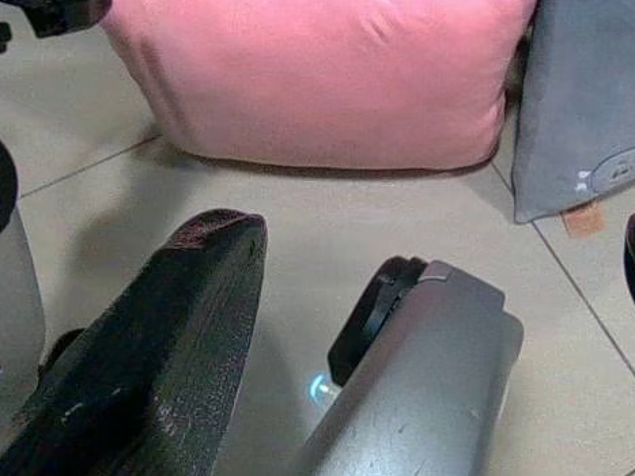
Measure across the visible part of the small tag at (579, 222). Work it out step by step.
True size ≈ 4.4 cm
Opposite edges: (566, 227), (601, 214)
Size in the image = sqrt((601 - 566)^2 + (227 - 214)^2) = 37 px
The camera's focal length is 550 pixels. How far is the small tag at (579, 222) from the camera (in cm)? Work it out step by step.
Distance = focal length * true size / size in the image = 550 * 4.4 / 37 = 65.4 cm
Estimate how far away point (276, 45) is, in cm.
44.8
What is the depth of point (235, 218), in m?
0.094
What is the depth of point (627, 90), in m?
0.466
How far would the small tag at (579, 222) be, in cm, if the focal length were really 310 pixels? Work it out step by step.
Distance = focal length * true size / size in the image = 310 * 4.4 / 37 = 36.9 cm
